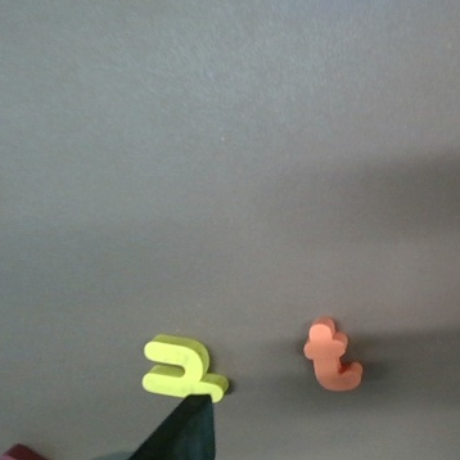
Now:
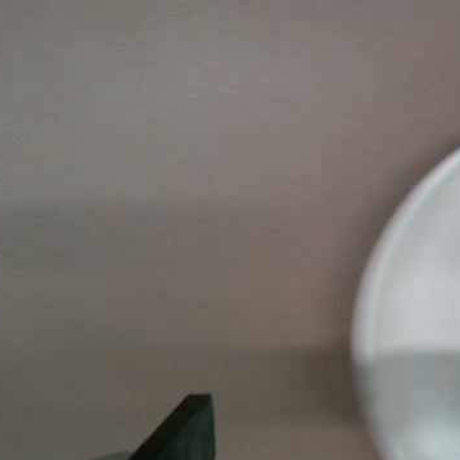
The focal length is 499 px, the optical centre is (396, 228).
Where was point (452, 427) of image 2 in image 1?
out of view
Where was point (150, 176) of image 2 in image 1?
out of view
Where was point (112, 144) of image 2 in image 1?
out of view
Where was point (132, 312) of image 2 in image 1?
out of view
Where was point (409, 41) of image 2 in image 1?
out of view
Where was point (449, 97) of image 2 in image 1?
out of view
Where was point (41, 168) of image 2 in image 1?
out of view
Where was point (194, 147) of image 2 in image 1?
out of view
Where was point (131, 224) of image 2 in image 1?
out of view
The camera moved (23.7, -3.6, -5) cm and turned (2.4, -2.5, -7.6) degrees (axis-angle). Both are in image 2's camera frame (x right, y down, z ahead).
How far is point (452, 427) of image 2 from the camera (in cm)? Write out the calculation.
Match in image 1: out of view, so can't triangulate
Depth ≈ 22.1 cm
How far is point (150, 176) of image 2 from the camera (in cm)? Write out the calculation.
Match in image 1: out of view, so can't triangulate
Depth ≈ 22.4 cm
